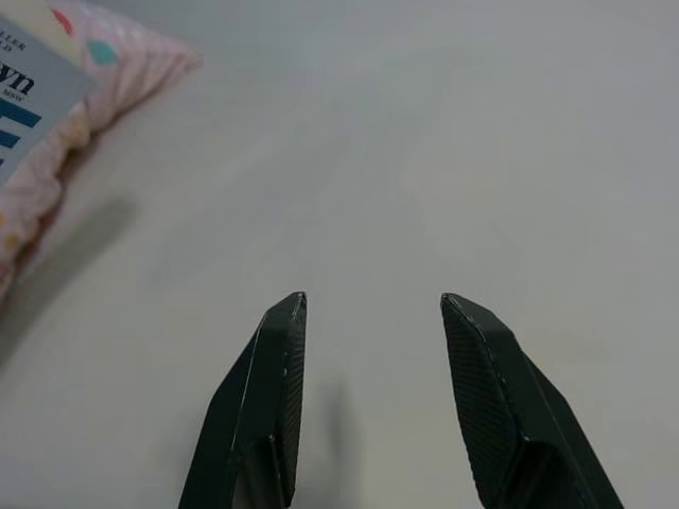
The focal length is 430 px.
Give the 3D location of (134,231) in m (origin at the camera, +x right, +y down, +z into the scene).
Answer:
(-0.198, -0.019, 0.413)

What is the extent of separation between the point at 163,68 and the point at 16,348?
0.40 meters

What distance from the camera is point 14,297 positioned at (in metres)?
0.39

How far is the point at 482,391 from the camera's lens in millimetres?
81

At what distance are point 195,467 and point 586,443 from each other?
0.196ft

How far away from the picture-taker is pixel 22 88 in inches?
10.27

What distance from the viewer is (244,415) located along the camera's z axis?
7.0cm

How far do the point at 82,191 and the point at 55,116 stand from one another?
210 millimetres

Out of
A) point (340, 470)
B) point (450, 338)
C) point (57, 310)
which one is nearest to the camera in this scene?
point (450, 338)

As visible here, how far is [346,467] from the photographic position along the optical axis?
0.793ft

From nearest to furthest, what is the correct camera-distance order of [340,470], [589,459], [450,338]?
[589,459] → [450,338] → [340,470]

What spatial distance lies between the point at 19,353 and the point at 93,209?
16.4 centimetres

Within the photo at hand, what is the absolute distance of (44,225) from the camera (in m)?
0.45

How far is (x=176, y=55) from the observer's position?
59.3 cm

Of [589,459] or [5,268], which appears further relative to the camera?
[5,268]

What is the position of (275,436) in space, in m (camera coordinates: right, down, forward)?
(-0.010, 0.029, 0.068)

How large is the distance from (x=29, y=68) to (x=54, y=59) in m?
0.02

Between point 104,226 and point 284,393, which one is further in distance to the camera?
point 104,226

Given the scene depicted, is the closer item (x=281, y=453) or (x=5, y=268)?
(x=281, y=453)

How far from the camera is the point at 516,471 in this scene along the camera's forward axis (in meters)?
0.07

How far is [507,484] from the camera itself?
72 mm

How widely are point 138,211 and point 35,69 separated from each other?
0.18 meters

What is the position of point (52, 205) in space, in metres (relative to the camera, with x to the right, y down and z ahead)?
(-0.296, -0.047, 0.441)
